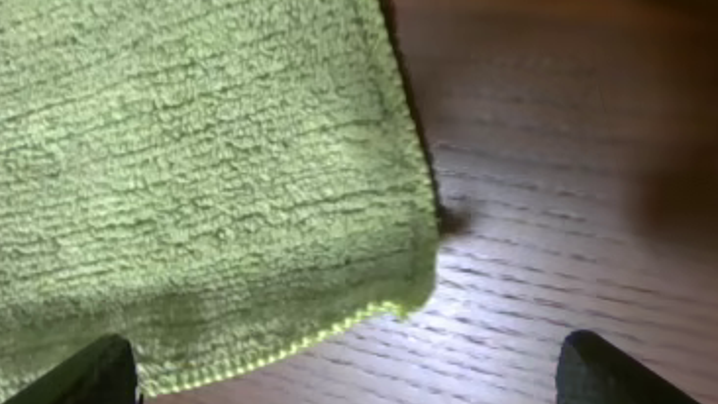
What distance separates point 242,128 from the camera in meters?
0.13

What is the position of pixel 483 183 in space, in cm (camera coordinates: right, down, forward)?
(2.3, -0.4, 12.2)

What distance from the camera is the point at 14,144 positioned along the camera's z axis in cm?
14.8

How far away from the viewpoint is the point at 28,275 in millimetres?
151

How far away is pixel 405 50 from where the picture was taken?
4.68 inches

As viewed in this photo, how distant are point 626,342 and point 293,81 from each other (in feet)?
0.26

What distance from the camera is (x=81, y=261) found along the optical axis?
14.7cm

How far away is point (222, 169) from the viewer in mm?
133

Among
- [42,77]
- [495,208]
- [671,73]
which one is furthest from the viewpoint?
[42,77]

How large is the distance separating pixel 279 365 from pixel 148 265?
0.134 feet

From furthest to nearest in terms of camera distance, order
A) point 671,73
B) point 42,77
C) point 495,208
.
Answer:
point 42,77
point 495,208
point 671,73

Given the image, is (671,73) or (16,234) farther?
(16,234)

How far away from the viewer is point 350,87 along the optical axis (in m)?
0.12

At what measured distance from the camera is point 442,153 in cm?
12.3

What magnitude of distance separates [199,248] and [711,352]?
0.332 ft

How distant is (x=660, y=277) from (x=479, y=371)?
0.136 ft

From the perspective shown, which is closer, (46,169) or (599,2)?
(599,2)

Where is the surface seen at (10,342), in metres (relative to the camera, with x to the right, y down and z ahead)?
(-0.082, 0.033, 0.150)

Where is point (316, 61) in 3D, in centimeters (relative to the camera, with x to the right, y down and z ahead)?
(-0.8, -2.7, 12.2)

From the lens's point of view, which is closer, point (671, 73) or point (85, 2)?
point (671, 73)

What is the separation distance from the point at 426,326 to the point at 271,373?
46 mm

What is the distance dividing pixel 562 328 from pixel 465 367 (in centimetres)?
2.3

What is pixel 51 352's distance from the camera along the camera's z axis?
145 millimetres
